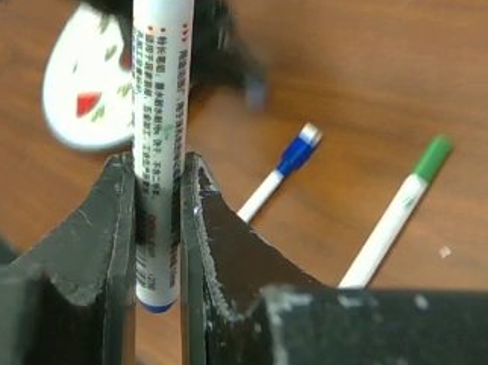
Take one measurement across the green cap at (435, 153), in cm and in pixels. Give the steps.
Physical size ≈ 3.0 cm
Opposite edges: (420, 178), (446, 137)
Size in pixels = √((446 - 420)² + (178 - 137)²) = 49 px
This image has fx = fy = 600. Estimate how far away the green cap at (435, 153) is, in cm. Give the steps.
Depth = focal length · physical size / size in pixels = 600 · 3.0 / 49 = 36.7 cm
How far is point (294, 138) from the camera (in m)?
0.424
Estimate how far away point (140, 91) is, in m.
0.117
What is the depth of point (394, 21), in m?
0.431
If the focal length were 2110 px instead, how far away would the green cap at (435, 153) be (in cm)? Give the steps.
Depth = focal length · physical size / size in pixels = 2110 · 3.0 / 49 = 129.2 cm
